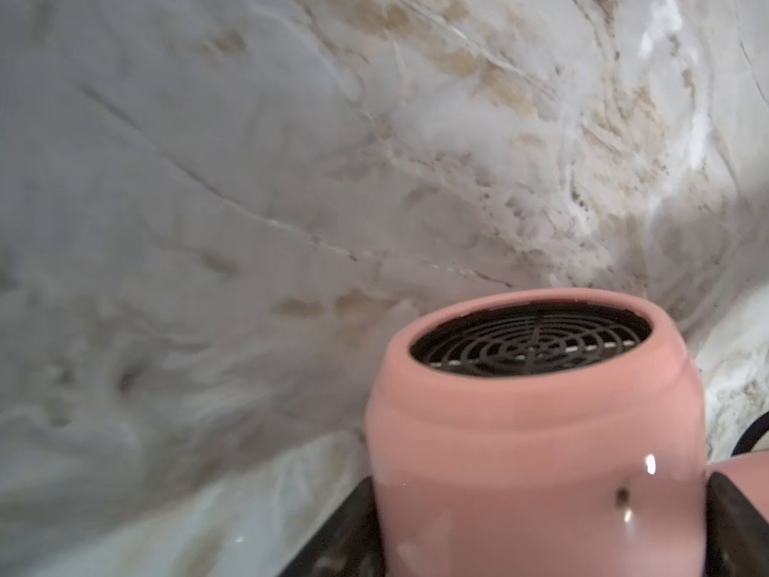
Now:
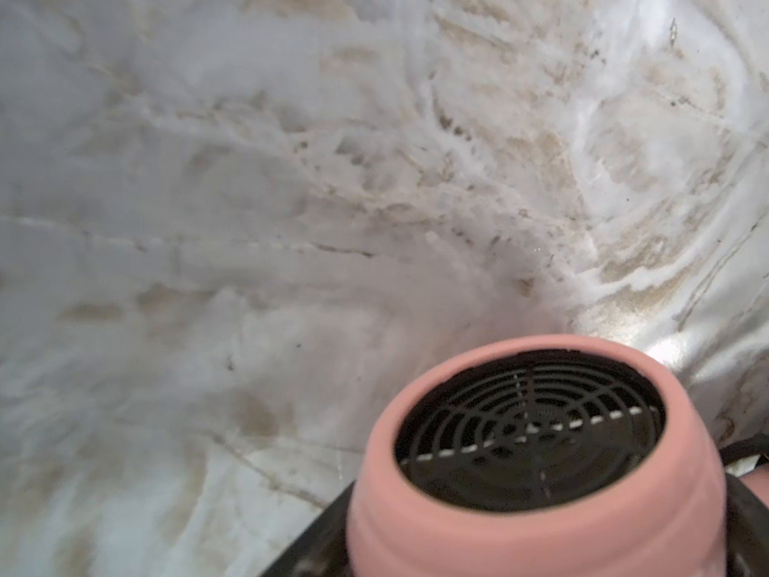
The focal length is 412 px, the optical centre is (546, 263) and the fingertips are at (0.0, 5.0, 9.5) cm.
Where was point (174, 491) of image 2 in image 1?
[310, 489]
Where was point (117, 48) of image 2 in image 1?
[384, 104]
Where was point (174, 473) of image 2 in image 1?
[316, 471]
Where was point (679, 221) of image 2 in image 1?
[695, 288]
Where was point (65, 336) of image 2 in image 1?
[269, 328]
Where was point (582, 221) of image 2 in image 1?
[642, 279]
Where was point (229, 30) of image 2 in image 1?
[459, 107]
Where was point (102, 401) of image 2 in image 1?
[278, 393]
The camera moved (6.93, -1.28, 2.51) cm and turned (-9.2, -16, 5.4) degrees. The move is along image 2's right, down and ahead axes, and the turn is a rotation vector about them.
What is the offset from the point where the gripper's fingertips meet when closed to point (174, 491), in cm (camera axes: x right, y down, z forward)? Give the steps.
In image 1: (310, 489)
Lens distortion: small
Corrected for the turn = (310, 489) rotated by (9.2, 16, -5.4) degrees = (470, 405)
Disparity in x = 470 - 174 = 296 px
Pixels from centre = 470 - 546 = -76 px
Depth = (focal length · move right - pixels from centre · move ahead) / disparity = (412 · 6.93 - (-76) · 2.51) / 296 = (2855.16 - (-190.76)) / 296 = 3045.92 / 296 = 10.3 cm
Right of the camera ≈ -9.3 cm
Down from the camera ≈ 5.3 cm
From the fingertips = (right, down, depth) - fingertips = (-9.3, 5.3, 10.3) - (0.0, 5.0, 9.5) = (-9.3, 0.3, 0.8) cm
Between the fingers? no
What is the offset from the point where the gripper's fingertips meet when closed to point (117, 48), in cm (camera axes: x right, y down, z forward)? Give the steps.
In image 1: (384, 104)
Lens distortion: small
Corrected for the turn = (384, 104) rotated by (9.2, 16, -5.4) degrees = (483, 49)
Disparity in x = 483 - 117 = 366 px
Pixels from centre = 483 - 546 = -63 px
Depth = (focal length · move right - pixels from centre · move ahead) / disparity = (412 · 6.93 - (-63) · 2.51) / 366 = (2855.16 - (-158.13)) / 366 = 3013.29 / 366 = 8.2 cm
Right of the camera ≈ -8.5 cm
Down from the camera ≈ -4.1 cm
From the fingertips = (right, down, depth) - fingertips = (-8.5, -4.1, 8.2) - (0.0, 5.0, 9.5) = (-8.5, -9.1, -1.3) cm
Between the fingers? no
